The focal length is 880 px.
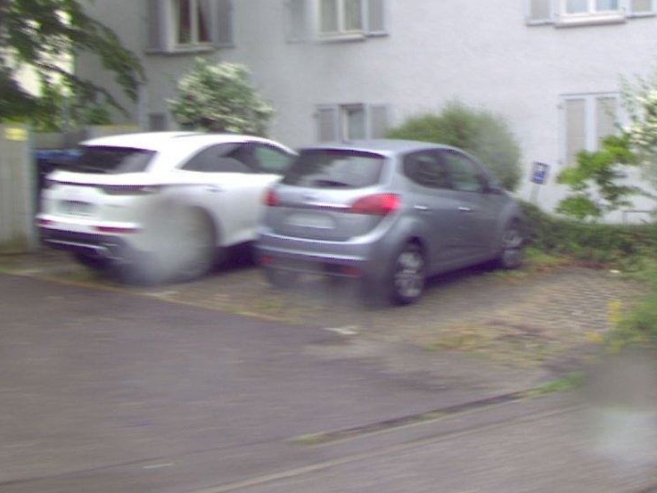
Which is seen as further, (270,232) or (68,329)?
(270,232)

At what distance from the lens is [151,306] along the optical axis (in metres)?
8.63

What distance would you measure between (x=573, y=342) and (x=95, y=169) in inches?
214

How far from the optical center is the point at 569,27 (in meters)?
16.2

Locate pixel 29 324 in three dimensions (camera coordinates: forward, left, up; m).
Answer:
(7.86, 2.53, -0.64)

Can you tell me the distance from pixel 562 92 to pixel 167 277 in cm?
933

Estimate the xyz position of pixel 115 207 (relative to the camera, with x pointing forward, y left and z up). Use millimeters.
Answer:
(9592, 2223, 404)

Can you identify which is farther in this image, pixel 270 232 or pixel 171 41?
pixel 171 41

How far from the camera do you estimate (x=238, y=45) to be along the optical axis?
1947cm

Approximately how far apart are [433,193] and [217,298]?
8.11 feet

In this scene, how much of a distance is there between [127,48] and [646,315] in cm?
1675

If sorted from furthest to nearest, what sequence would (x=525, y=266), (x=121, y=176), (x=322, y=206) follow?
(x=525, y=266)
(x=121, y=176)
(x=322, y=206)

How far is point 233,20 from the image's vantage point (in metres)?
19.5

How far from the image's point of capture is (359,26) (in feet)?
60.1

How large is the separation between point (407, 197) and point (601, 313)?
7.25 ft

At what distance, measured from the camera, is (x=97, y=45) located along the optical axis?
18.4m

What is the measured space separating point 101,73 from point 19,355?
617 inches

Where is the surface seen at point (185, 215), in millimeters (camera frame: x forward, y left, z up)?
(10045, 1562, 346)

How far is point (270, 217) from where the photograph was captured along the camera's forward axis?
9227mm

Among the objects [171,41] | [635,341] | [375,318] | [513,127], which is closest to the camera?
[635,341]

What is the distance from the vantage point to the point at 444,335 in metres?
7.57

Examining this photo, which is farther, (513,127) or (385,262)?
(513,127)

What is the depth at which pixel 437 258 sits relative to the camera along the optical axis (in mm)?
9530
